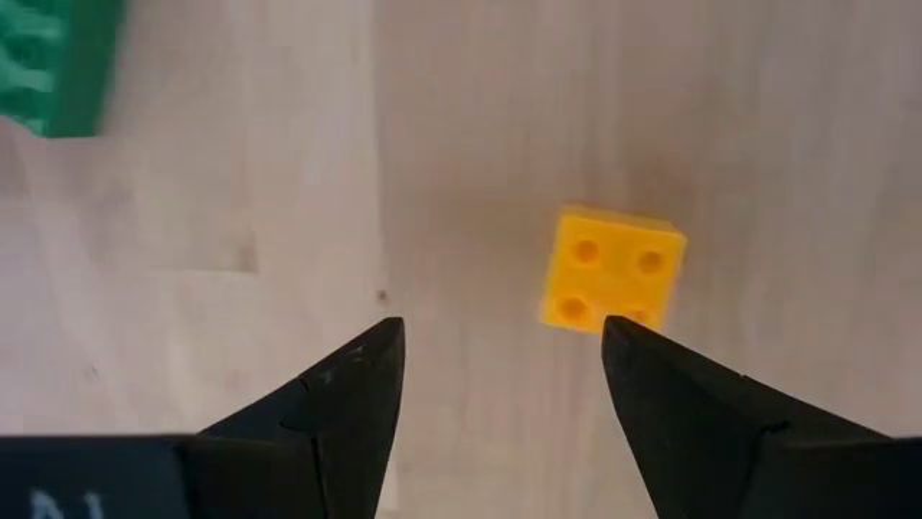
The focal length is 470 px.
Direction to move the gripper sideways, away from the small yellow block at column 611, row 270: left.
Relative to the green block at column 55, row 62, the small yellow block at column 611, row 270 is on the right in the image.
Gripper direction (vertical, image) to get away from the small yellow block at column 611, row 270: down.
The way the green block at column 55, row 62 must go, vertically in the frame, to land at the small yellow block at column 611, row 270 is down.
